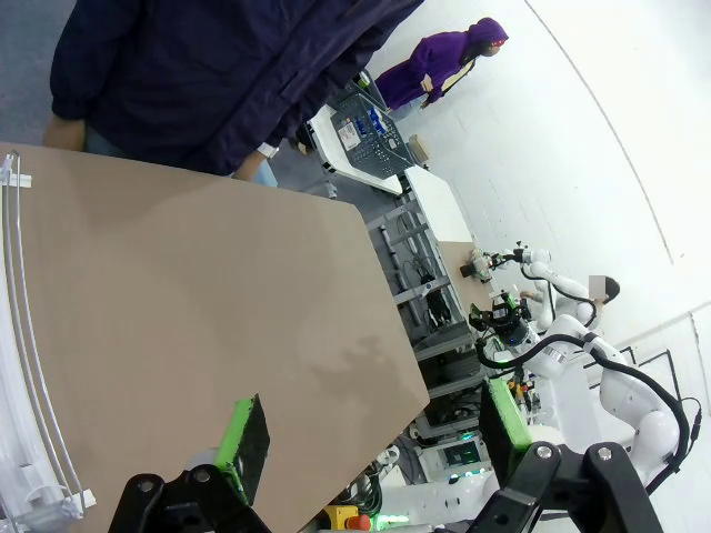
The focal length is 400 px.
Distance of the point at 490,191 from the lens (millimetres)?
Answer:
The camera is 3894 millimetres from the point at 490,191.
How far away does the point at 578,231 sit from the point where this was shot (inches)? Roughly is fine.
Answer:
Roughly 134 inches.
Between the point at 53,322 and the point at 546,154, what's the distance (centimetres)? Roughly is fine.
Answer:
Around 410 centimetres, point to point.
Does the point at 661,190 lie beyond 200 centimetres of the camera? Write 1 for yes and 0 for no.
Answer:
1
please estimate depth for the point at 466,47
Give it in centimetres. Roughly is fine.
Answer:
Maybe 242 centimetres.
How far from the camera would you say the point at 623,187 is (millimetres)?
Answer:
The camera is 3144 millimetres from the point at 623,187.
